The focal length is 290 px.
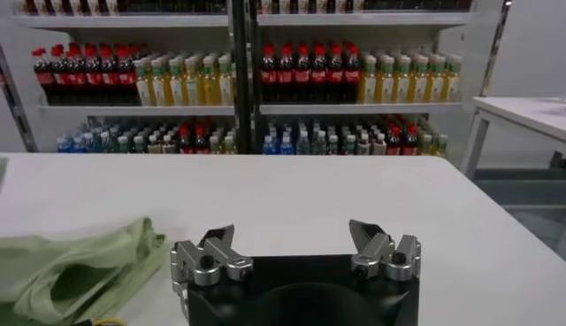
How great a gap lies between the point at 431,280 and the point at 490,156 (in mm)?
2061

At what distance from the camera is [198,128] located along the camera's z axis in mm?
1378

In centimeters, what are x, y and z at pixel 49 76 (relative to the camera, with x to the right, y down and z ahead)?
(-102.0, -38.7, 125.3)

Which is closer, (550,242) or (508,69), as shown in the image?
(550,242)

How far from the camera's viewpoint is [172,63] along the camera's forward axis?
1234mm

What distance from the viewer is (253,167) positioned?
0.570 meters

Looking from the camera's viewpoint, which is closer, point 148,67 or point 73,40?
point 148,67

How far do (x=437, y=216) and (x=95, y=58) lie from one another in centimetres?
141.3

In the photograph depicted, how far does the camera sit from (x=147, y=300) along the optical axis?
0.297 meters

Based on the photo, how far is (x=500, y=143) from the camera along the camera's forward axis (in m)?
1.926

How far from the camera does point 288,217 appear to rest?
42.8 cm

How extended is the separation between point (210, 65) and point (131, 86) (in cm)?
36.5

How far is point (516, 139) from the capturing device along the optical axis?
1.924 m

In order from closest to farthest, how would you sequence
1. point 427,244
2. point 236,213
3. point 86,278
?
point 86,278 < point 427,244 < point 236,213

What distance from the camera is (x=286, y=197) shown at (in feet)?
1.559

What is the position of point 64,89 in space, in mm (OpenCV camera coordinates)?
(-975, -339, 1274)

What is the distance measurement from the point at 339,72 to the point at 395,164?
2.501 ft

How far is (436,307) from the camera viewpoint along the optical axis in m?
0.287

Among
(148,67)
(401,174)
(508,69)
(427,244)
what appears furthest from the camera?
(508,69)

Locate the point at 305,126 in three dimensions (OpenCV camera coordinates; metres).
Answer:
(0.096, -0.202, 1.470)

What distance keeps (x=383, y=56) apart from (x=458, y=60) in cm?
30.4

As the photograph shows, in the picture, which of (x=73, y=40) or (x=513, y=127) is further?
(x=73, y=40)

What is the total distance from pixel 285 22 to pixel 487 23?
772 millimetres
